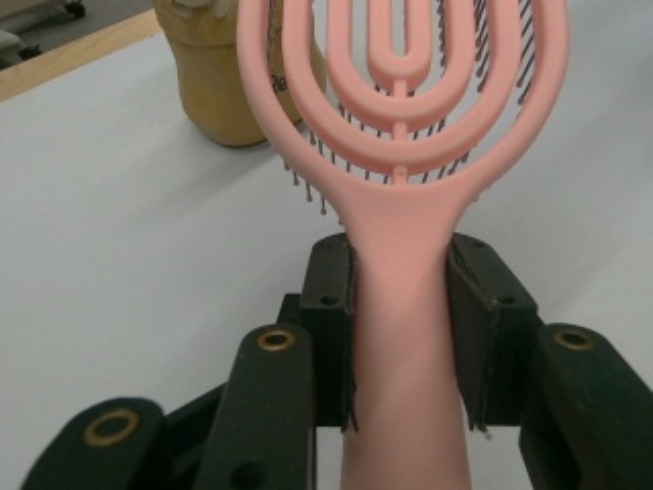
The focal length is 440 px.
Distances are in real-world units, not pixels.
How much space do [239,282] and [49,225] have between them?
11.2 cm

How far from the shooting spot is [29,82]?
36.2 cm

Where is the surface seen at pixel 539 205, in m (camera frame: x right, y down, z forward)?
(0.101, -0.019, 0.204)

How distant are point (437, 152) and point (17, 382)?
7.39 inches

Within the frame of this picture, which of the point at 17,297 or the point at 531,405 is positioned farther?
the point at 17,297

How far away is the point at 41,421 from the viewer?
0.553 feet

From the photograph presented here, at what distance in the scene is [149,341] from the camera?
184mm

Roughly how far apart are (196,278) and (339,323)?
0.476 ft

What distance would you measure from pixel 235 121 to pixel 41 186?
0.380ft

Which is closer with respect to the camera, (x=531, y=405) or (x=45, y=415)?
(x=531, y=405)

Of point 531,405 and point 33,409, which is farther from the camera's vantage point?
point 33,409

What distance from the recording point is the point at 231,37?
0.205 metres

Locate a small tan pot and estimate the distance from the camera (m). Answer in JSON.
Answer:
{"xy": [217, 76], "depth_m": 0.220}

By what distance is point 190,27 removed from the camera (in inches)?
7.95

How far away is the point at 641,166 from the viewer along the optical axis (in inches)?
8.36

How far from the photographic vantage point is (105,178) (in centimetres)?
25.1

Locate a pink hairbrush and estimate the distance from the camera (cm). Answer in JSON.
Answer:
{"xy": [405, 133], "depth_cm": 8.2}

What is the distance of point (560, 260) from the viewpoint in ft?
0.606

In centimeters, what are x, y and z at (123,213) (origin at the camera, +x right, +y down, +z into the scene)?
(-10.4, -1.6, 23.2)
